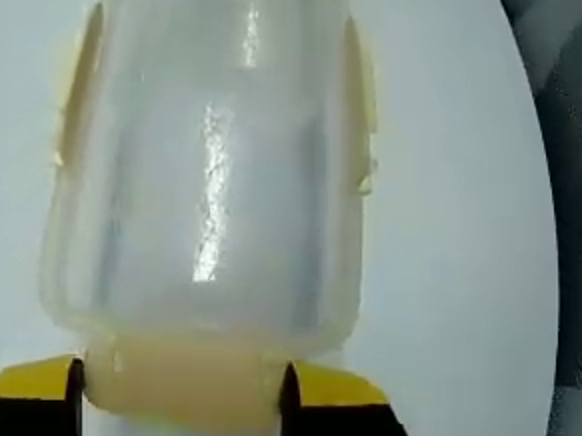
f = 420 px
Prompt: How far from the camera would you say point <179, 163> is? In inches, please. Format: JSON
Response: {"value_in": 7.6}

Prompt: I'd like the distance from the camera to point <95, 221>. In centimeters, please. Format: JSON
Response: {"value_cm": 17.9}

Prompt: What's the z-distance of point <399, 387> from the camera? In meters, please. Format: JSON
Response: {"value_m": 0.204}

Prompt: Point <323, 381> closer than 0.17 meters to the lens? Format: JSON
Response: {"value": true}

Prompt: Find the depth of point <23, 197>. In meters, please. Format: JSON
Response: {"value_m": 0.199}

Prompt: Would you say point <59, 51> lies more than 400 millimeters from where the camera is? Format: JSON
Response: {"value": false}

